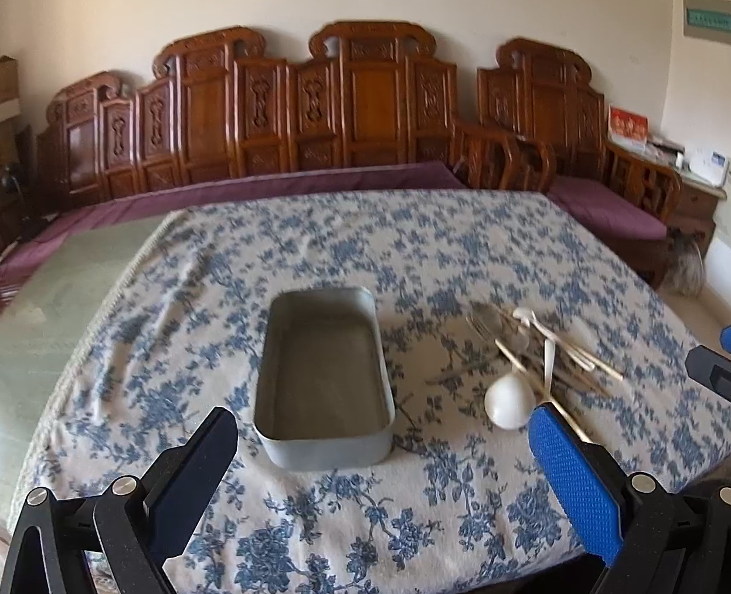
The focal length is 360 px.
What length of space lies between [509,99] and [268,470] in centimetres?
164.1

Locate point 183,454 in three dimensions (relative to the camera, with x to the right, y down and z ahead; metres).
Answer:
(-0.051, 0.043, 0.084)

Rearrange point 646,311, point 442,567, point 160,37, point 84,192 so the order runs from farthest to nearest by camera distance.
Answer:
point 84,192, point 160,37, point 646,311, point 442,567

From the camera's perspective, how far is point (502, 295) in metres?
0.512

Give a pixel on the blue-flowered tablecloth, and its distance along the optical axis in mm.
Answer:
(324, 236), 665 mm

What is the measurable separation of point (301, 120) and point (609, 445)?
4.780ft

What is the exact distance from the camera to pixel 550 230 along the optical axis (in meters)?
0.710

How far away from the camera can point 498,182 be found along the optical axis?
1050 mm

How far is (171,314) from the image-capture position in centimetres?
48.0

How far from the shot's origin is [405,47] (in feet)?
4.040

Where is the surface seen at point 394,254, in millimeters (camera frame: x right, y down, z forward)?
(49, -73, 610)

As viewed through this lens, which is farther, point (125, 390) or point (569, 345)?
point (569, 345)

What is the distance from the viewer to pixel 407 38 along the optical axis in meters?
1.213

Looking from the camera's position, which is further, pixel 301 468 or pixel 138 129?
pixel 138 129

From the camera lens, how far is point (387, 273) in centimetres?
56.0

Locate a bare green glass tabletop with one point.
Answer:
[31, 331]

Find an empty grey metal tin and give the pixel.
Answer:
(324, 376)

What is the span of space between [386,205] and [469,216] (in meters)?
0.185

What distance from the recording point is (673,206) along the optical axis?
102.6cm

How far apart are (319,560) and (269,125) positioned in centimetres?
147.2
